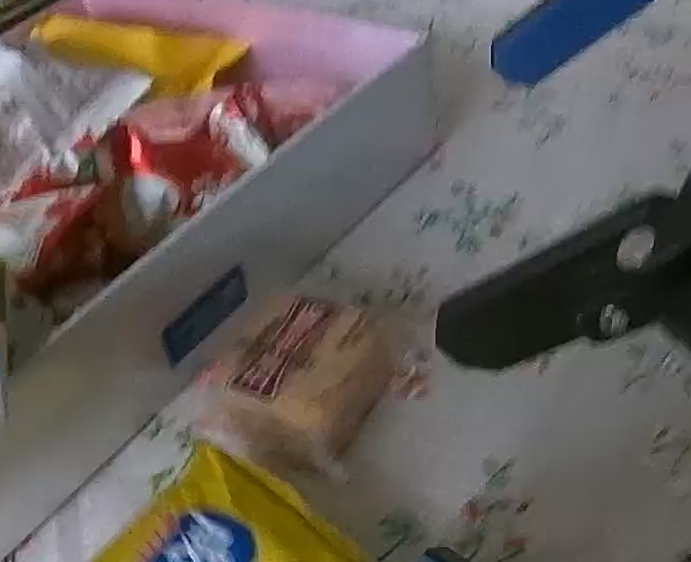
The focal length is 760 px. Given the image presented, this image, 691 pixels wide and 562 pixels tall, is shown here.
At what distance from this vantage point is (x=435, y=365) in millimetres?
203

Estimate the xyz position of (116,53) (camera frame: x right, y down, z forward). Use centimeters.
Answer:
(-8.6, -9.1, 27.7)

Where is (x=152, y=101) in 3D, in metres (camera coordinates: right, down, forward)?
(-0.069, -0.068, 0.268)

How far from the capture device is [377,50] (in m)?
0.266

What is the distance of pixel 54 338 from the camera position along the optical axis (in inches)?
6.22

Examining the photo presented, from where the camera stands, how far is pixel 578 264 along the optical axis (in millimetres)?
124

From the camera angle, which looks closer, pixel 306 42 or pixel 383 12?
pixel 306 42

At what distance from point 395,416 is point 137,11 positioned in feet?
0.783

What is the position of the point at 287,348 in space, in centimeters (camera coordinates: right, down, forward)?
(-1.4, 1.6, 18.4)

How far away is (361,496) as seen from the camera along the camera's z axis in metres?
0.174

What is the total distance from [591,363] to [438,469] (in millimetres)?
56

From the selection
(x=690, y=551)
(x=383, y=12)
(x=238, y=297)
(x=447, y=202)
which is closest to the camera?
(x=690, y=551)

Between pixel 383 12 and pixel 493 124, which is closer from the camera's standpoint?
pixel 493 124

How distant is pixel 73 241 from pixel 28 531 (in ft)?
0.261

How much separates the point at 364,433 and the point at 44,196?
0.115 meters

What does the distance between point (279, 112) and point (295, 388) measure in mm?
112

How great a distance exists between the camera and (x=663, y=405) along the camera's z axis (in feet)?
0.615

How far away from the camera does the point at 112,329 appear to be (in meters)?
0.171

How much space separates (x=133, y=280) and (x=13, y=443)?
4.7 cm

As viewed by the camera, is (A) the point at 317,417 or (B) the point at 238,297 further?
(B) the point at 238,297

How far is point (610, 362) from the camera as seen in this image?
0.200 metres

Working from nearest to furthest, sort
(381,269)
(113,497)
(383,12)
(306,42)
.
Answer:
(113,497) → (381,269) → (306,42) → (383,12)

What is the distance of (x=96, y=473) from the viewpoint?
0.184 m
